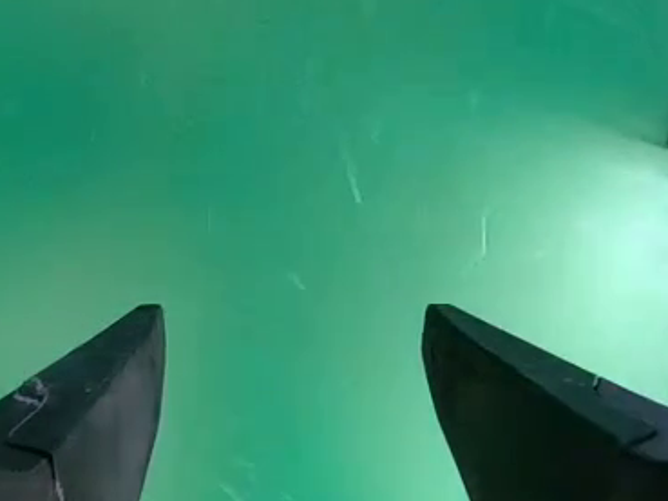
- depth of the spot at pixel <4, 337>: 15 cm.
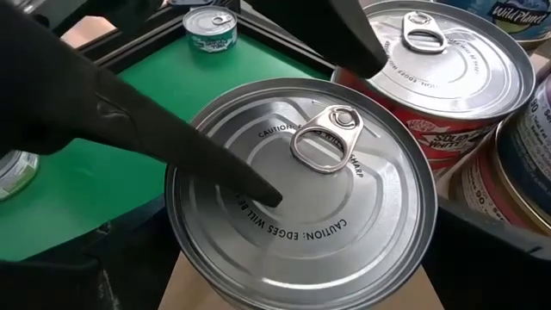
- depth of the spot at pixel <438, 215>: 8 cm.
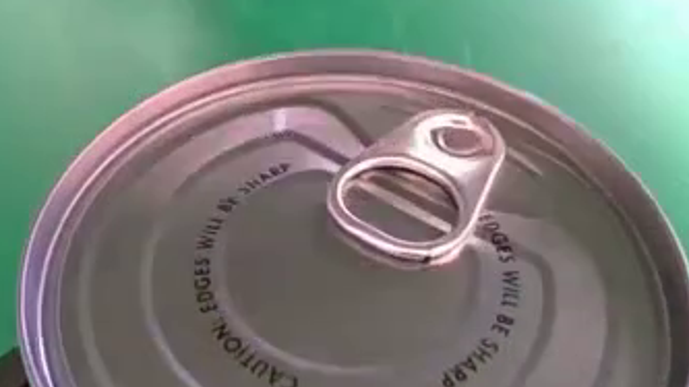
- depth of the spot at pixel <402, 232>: 9 cm.
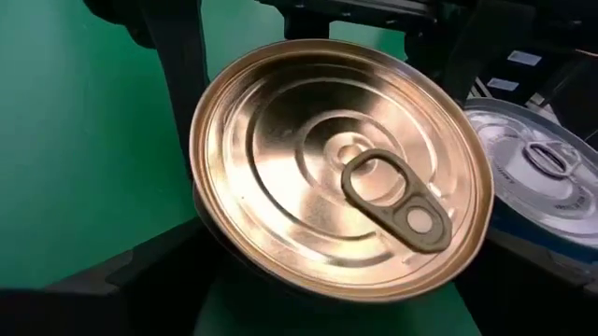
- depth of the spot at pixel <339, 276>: 7 cm.
